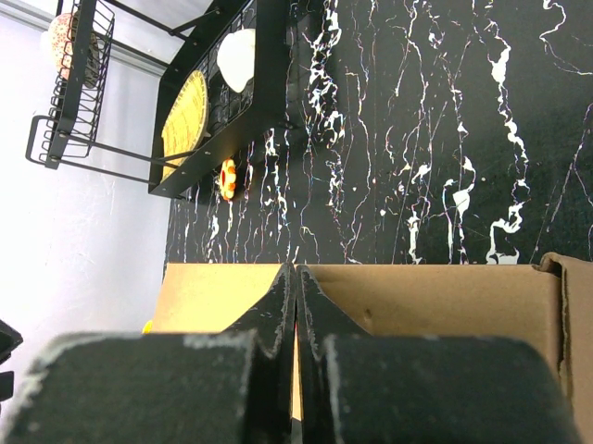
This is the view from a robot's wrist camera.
Tell me how far into the scene the spot at (553, 115) sits, measured from the camera. Answer in cm. Reply in plain English.
Answer: I'd estimate 25.1 centimeters.
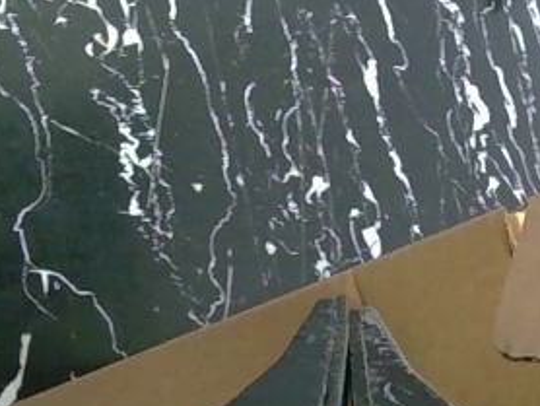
Tell me how far into the scene the spot at (449, 177) sits, measured from the camera. Answer in cm. Reply in plain English.
Answer: I'd estimate 50.4 centimeters.
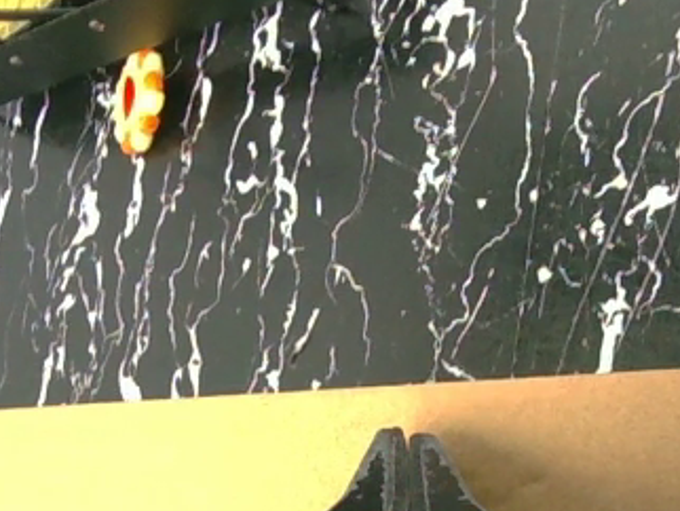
Tell me how far into the scene the spot at (17, 353) sits, measured from the camera. Answer in cm. Reply in plain English.
Answer: I'd estimate 62.1 centimeters.
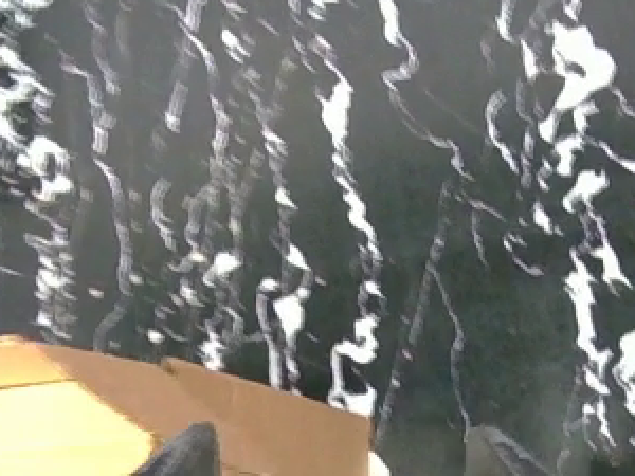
Tell me how far into the scene the spot at (470, 227) sits, measured from the camera. Answer in cm. Reply in plain English.
Answer: I'd estimate 40.1 centimeters.
